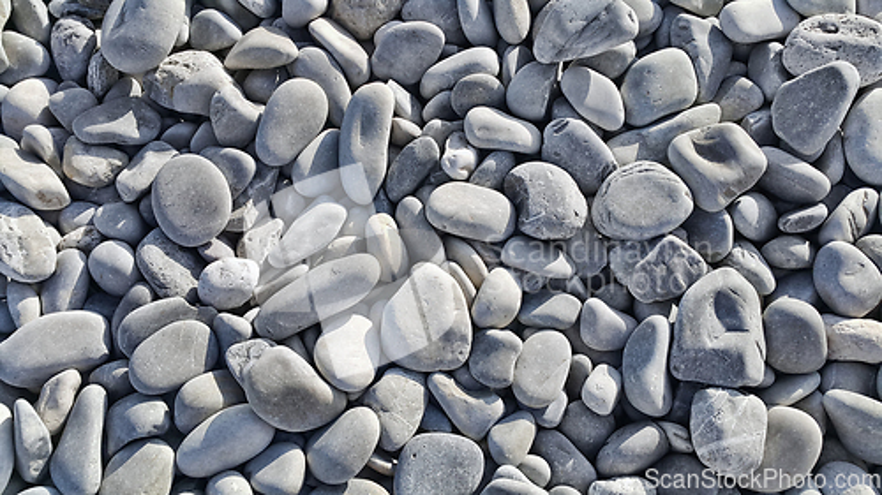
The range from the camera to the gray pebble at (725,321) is 426 mm.
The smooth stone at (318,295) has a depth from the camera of 426 mm.
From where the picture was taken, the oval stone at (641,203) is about 434 mm away.
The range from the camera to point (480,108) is 455 mm.
